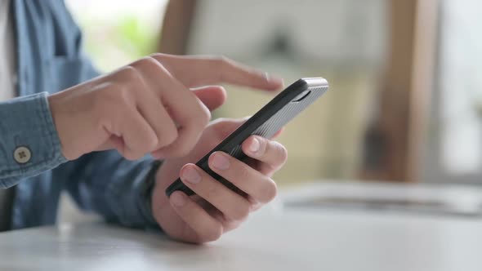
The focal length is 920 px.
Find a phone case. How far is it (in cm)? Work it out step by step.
Position in the image: (262, 125)
Edge pixels: (167, 195), (324, 79)
Span in pixels = √((324 − 167)² + (195 − 79)²) = 195 px
Real span ≈ 14.6 cm
Distance from the camera = focal length × real span ÷ span in pixels = 920 × 14.6 ÷ 195 = 68.9 cm
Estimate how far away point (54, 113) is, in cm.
65.0
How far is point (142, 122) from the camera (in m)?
0.653
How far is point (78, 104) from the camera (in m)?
0.645
